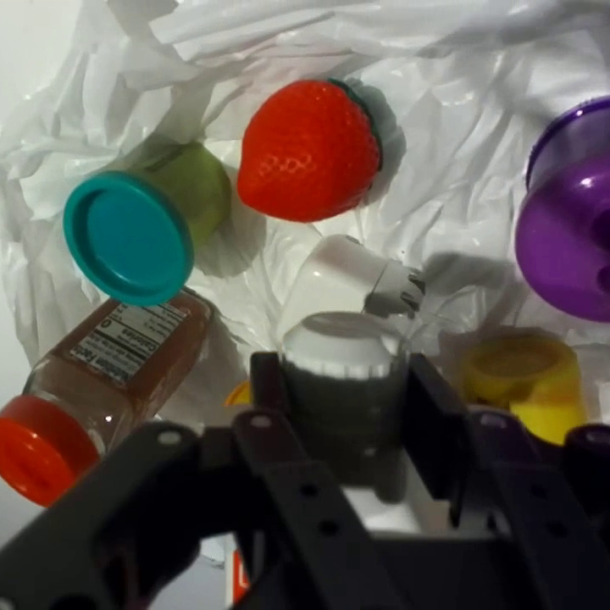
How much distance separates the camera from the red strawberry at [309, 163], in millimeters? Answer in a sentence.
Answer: Along the camera's viewing axis, the red strawberry at [309, 163] is 192 millimeters out.
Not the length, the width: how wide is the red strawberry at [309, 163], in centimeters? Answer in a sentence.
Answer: The width across the red strawberry at [309, 163] works out to 4.5 centimeters.
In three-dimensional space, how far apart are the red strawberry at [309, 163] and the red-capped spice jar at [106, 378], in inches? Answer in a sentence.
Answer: The red strawberry at [309, 163] and the red-capped spice jar at [106, 378] are 4.4 inches apart.
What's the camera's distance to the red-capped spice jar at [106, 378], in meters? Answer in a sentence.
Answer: The estimated depth of the red-capped spice jar at [106, 378] from the camera is 0.240 meters.
